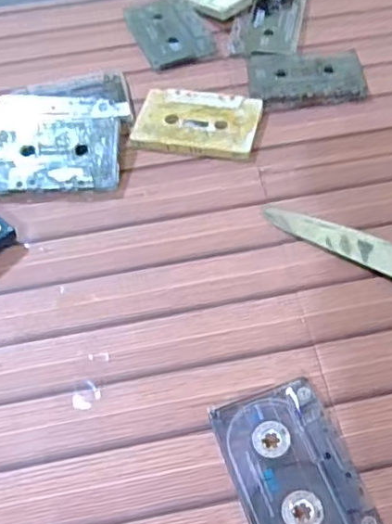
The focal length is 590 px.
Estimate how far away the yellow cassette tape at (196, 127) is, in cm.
48.8
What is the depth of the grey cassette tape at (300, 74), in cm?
51.7
